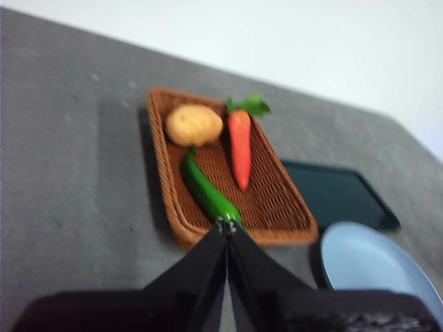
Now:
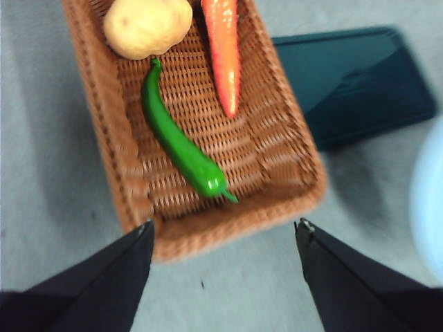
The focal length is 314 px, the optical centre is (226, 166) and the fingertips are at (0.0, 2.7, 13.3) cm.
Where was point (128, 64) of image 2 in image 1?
[173, 148]
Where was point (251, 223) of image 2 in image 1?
[262, 235]
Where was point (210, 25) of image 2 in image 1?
[232, 133]
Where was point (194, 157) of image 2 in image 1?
[218, 196]
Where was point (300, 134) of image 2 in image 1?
[295, 195]
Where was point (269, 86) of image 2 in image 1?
[271, 169]
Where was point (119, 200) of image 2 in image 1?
[168, 197]
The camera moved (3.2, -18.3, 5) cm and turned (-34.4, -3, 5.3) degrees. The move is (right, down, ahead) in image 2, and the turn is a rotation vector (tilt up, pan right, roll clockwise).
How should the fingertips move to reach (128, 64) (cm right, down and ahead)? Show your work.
In image 1: (173, 148)
Lens distortion: small
Corrected for the turn = (173, 148) rotated by (34.4, 3, -5.3) degrees = (167, -69)
Shift in y = -69 - 64 = -133 px
Pixels from centre = -69 - 166 = -235 px
Depth = (focal length · move down - pixels from centre · move ahead) / shift = (314 · (-18.3) - (-235) · 5) / (-133) = (-5746.2 - (-1175)) / (-133) = -4571.2 / (-133) = 34.4 cm
Right of the camera = (x - centre x) · depth / focal length = (128 - 226) · 34.4 / 314 = -10.7 cm
Down from the camera = (y - centre y) · depth / focal length = (64 - 166) · 34.4 / 314 = -11.2 cm
Offset = (right, down, depth) - fingertips = (-10.7, -11.2, 34.4) - (0.0, 2.7, 13.3) = (-10.7, -13.9, 21.1) cm
Between the fingers? no
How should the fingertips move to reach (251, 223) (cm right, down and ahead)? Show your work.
In image 1: (262, 235)
Lens distortion: small
Corrected for the turn = (262, 235) rotated by (34.4, 3, -5.3) degrees = (279, 34)
Shift in y = 34 - 223 = -189 px
Pixels from centre = 34 - 166 = -132 px
Depth = (focal length · move down - pixels from centre · move ahead) / shift = (314 · (-18.3) - (-132) · 5) / (-189) = (-5746.2 - (-660)) / (-189) = -5086.2 / (-189) = 26.9 cm
Right of the camera = (x - centre x) · depth / focal length = (251 - 226) · 26.9 / 314 = 2.1 cm
Down from the camera = (y - centre y) · depth / focal length = (223 - 166) · 26.9 / 314 = 4.9 cm
Offset = (right, down, depth) - fingertips = (2.1, 4.9, 26.9) - (0.0, 2.7, 13.3) = (2.1, 2.2, 13.6) cm
Between the fingers? no
